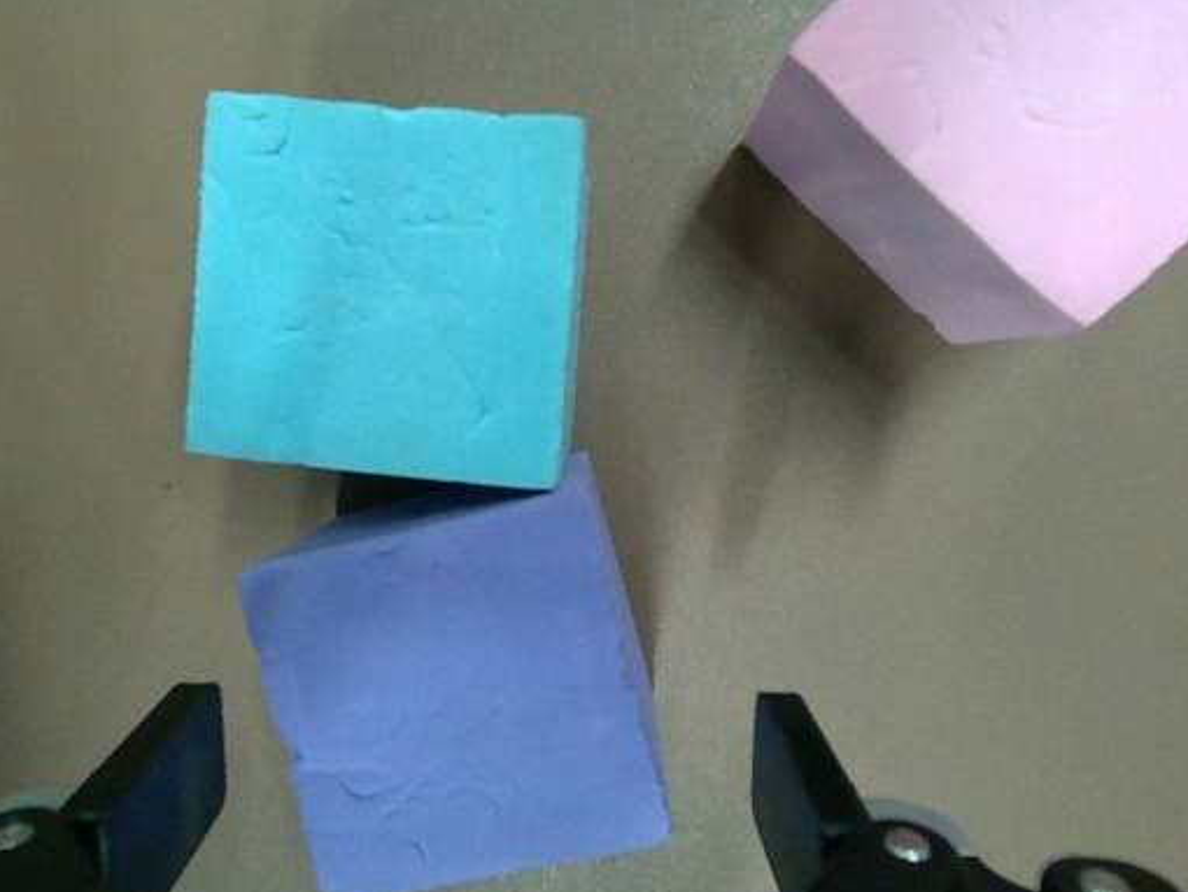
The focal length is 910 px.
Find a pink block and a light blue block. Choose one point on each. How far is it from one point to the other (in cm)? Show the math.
Pink block: pixel (1040, 94), depth ≈ 13.6 cm
Light blue block: pixel (387, 294), depth ≈ 14.4 cm
Offset across the image ≈ 10.4 cm
Depth offset = 14.4 − 13.6 = 0.8 cm
Total distance = √(offset across the image² + depth offset²) = √(10.4² + 0.8²) = 10.4 cm
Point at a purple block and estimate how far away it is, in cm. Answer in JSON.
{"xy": [455, 671], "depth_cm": 14.6}
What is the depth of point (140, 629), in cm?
21.0
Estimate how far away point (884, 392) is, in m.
0.20
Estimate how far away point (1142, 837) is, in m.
0.20
